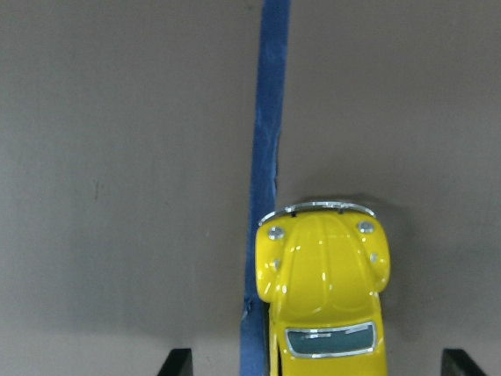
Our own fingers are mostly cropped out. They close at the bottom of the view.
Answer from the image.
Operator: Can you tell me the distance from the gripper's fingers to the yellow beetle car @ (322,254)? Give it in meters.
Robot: The yellow beetle car @ (322,254) is located 0.051 metres from the end effector's fingertips.
